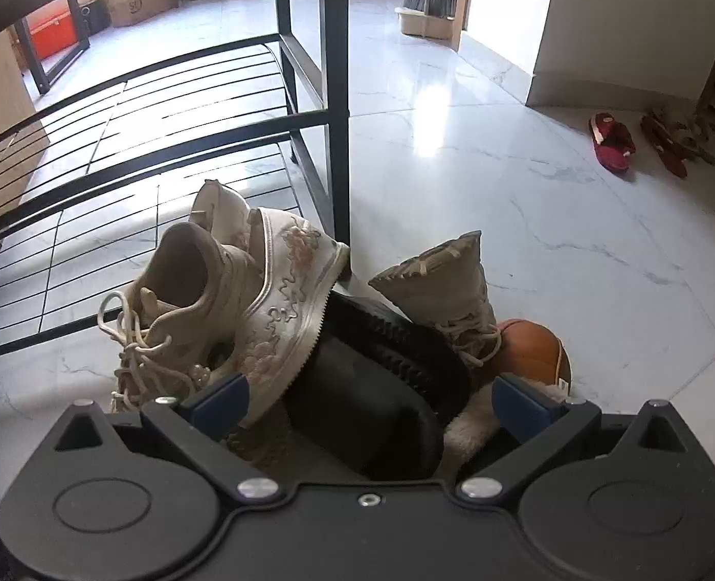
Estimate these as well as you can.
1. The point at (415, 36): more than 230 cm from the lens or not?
no
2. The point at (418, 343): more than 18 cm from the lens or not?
yes
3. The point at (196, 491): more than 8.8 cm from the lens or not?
no
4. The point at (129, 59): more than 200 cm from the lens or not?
no
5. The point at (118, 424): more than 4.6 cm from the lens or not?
yes
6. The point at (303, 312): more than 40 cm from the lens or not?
no
